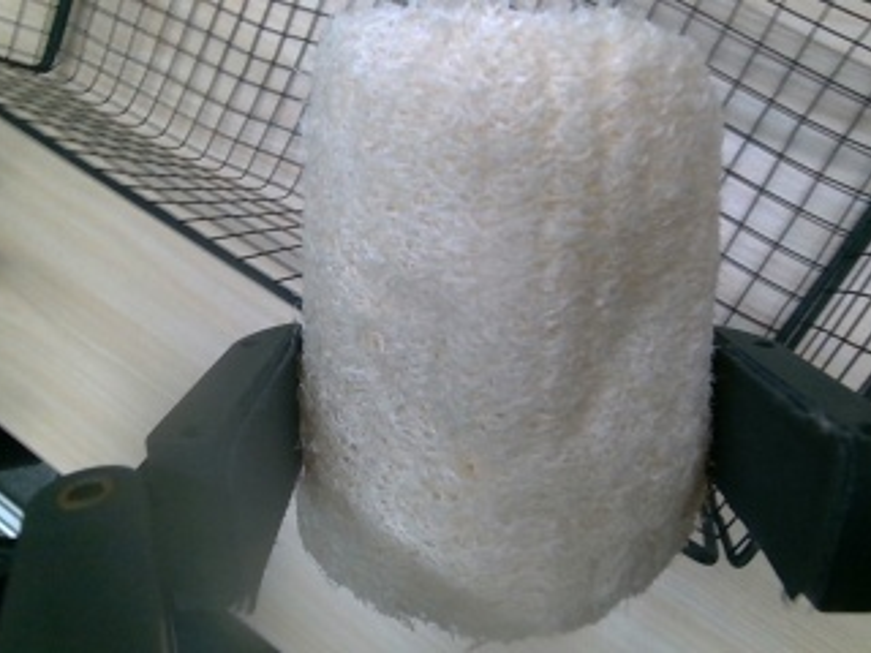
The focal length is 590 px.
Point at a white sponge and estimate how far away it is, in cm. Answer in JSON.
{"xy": [513, 131], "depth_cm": 6.4}
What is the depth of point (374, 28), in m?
0.067
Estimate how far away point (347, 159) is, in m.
0.071
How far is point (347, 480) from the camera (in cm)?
8.1
